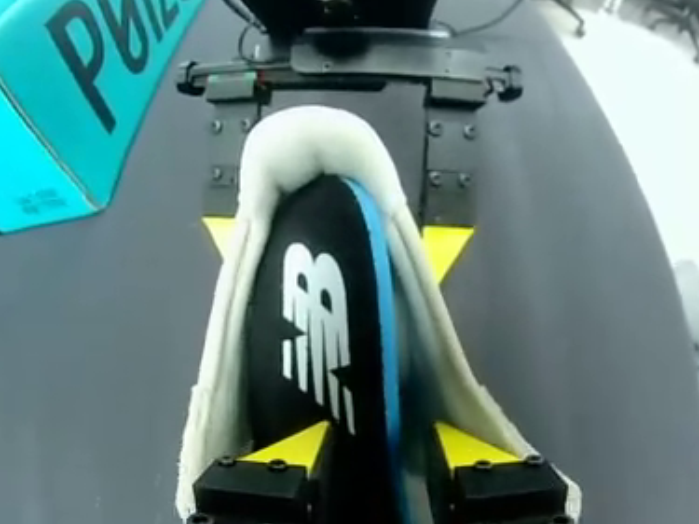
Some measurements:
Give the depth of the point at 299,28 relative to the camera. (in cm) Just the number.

13.6

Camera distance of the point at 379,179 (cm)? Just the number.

11.5

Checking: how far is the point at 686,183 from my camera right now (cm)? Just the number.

117.3

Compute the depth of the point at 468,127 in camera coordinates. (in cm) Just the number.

14.6

